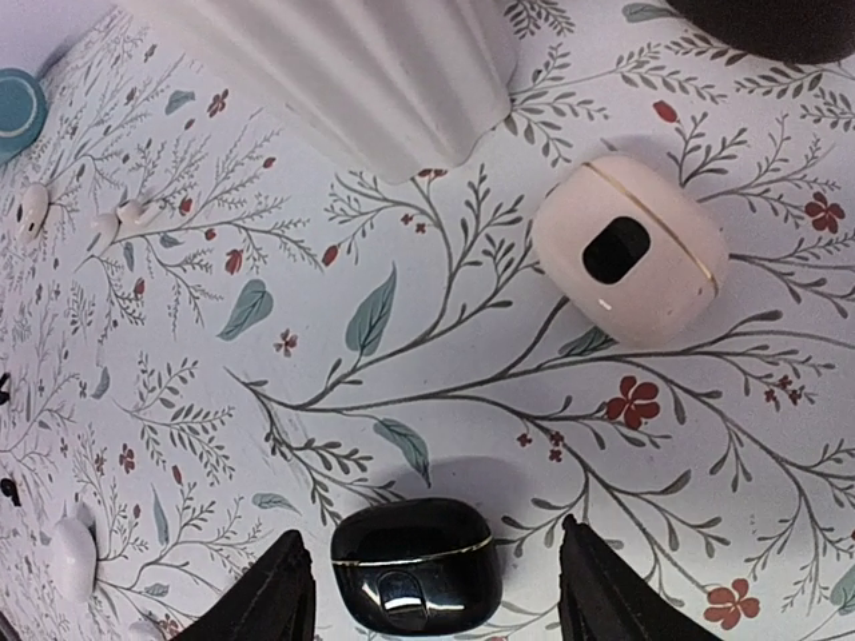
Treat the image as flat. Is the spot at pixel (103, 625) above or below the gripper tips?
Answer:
below
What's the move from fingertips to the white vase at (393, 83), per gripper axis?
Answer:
1.0 centimeters to the left, then 9.6 centimeters up, then 5.8 centimeters forward
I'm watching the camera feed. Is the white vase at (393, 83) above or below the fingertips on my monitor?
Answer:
above
